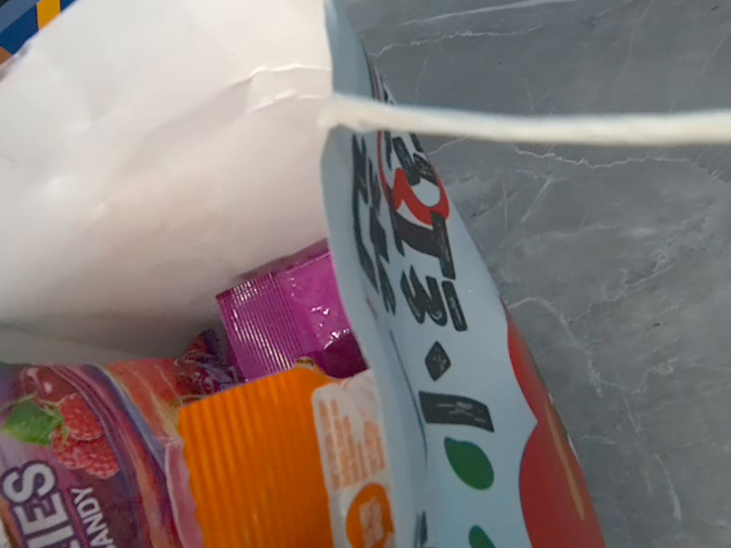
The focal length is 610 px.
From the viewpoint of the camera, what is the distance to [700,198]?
30.6 centimetres

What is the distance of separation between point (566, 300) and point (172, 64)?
0.246m

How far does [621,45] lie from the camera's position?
1.145ft

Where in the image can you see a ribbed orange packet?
(270, 509)

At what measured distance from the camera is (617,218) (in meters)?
0.323

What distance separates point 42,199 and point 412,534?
0.404 feet

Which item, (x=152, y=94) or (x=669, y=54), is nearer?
(x=152, y=94)

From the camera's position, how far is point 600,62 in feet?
1.156

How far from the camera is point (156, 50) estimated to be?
0.136 meters

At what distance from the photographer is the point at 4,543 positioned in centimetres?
10.8

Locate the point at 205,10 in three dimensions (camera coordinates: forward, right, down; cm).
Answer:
(13.0, -3.4, -5.3)

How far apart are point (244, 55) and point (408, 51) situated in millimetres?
306

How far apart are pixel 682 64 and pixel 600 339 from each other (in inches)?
6.14

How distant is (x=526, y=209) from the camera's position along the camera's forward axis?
0.348 m

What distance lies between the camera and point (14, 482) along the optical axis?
0.373 ft

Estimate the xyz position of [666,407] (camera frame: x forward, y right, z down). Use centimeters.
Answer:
(28.9, 14.6, 6.0)
